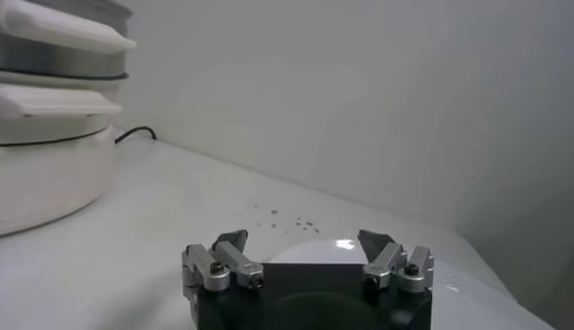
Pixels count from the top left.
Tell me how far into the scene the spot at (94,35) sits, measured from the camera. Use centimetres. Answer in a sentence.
Measured from the camera, the spot at (94,35) is 22.8 centimetres away.
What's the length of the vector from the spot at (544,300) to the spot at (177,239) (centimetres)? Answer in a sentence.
The direct distance between the spot at (544,300) and the spot at (177,239) works out to 66.2 centimetres.
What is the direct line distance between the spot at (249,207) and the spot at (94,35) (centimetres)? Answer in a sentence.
Measured in 3D, the distance from the spot at (249,207) to the spot at (94,35) is 28.3 centimetres.
